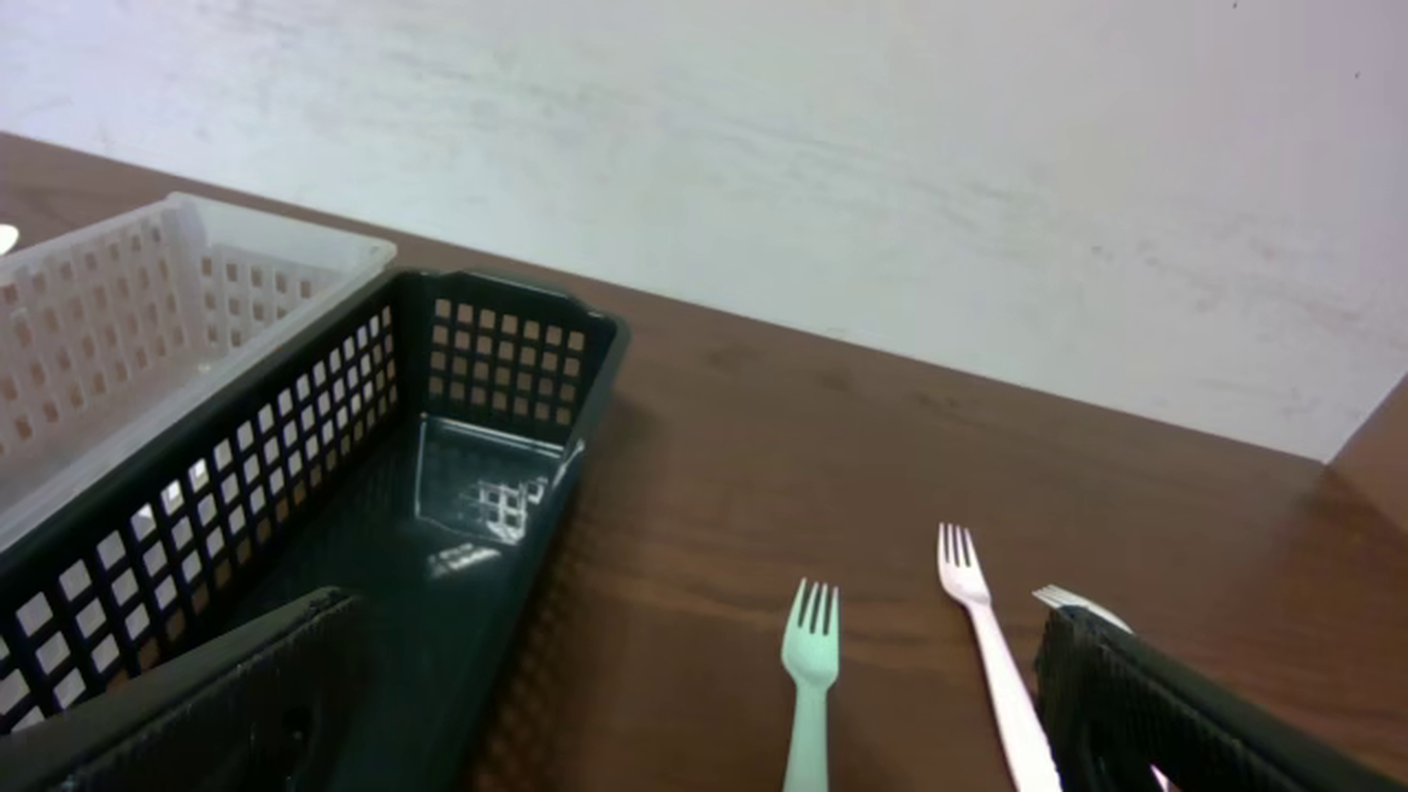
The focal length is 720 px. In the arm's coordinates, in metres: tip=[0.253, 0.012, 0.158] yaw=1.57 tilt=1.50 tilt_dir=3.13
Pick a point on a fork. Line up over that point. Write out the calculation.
Fork: at (815, 619)
Going straight down, the gripper lands: below the image
Gap right in the image ≈ 0.081 m
Gap up in the image ≈ 0.177 m
Image right, in the arm's axes = (cos(yaw), sin(yaw)) = (cos(1.57), sin(1.57)) = (0.001, 1.000)
Image up, in the arm's axes = (-sin(yaw), cos(yaw)) = (-1.000, 0.001)
Move = gap right × image right + gap up × image up = 0.081 × (0.001, 1.000) + 0.177 × (-1.000, 0.001) = (-0.177, 0.081) m
Goal = tip + move = (0.253, 0.012) + (-0.177, 0.081) = (0.076, 0.093) m
Length of the move = √((-0.177)² + 0.081²) = 0.195 m
Already lined up (within 0.02 m)? 0.195 ≥ 0.02, so no
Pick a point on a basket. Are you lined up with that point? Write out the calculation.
Basket: at (368, 471)
Going straight down, the gripper lands: below the image
Gap right in the image ≈ -0.143 m
Gap up in the image ≈ 0.222 m
Image right, in the arm's axes = (cos(yaw), sin(yaw)) = (cos(1.57), sin(1.57)) = (0.001, 1.000)
Image up, in the arm's axes = (-sin(yaw), cos(yaw)) = (-1.000, 0.001)
Move = gap right × image right + gap up × image up = -0.143 × (0.001, 1.000) + 0.222 × (-1.000, 0.001) = (-0.222, -0.143) m
Goal = tip + move = (0.253, 0.012) + (-0.222, -0.143) = (0.031, -0.131) m
Length of the move = √((-0.222)² + (-0.143)²) = 0.264 m
Lined up (within 0.02 m)? 0.264 ≥ 0.02, so no
